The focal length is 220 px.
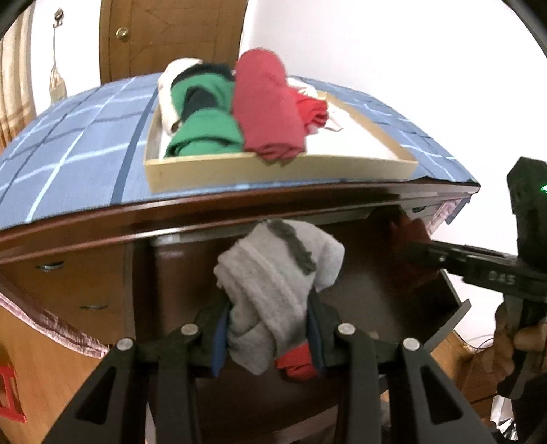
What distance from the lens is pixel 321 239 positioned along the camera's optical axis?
0.110 metres

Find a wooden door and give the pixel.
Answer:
(173, 26)

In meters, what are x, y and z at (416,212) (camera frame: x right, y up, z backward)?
(0.355, 0.027, -0.465)

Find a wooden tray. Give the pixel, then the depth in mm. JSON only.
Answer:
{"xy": [281, 168], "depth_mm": 182}

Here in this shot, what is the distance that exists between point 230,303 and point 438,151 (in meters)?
0.620

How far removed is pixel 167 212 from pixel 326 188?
0.148m

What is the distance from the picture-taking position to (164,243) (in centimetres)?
29.0

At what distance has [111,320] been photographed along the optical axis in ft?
0.759

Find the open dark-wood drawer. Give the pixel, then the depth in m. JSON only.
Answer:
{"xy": [450, 303], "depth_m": 0.249}

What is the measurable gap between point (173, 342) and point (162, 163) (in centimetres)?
11.8

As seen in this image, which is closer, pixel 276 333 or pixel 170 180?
pixel 276 333

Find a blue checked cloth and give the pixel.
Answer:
(76,159)

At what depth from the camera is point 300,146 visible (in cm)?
16.4

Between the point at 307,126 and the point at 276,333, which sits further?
the point at 307,126

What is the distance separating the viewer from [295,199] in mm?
213

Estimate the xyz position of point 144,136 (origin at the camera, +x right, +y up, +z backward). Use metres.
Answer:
(-0.149, 0.101, -0.211)

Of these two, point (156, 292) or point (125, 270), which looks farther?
point (156, 292)

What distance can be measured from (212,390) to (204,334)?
183 mm

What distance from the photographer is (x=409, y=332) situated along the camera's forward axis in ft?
0.878

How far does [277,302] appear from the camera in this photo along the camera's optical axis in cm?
8.8

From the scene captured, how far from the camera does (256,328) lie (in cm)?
8.5
